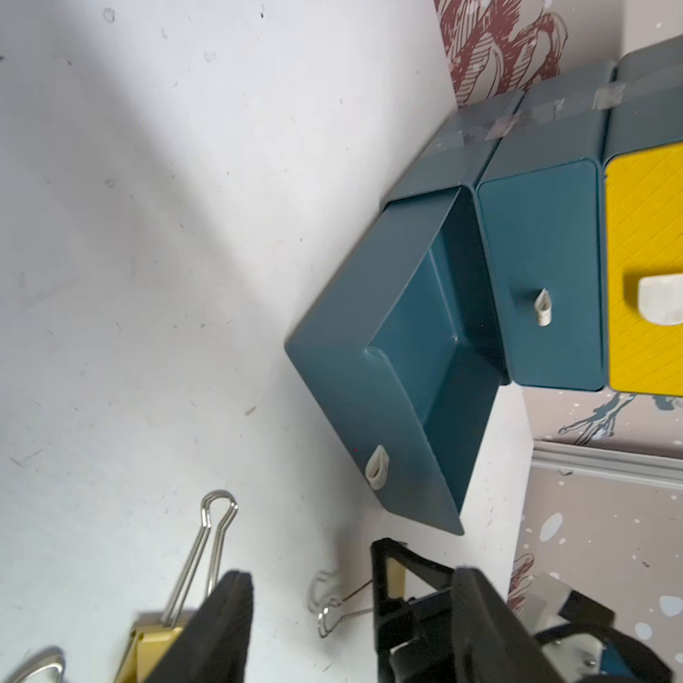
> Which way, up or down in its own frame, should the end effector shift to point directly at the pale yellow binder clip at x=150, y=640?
For pointing at the pale yellow binder clip at x=150, y=640, the required vertical shift in the gripper frame is down.
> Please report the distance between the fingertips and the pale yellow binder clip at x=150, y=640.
The straight-line distance between the gripper tips and the pale yellow binder clip at x=150, y=640 is 130 millimeters.
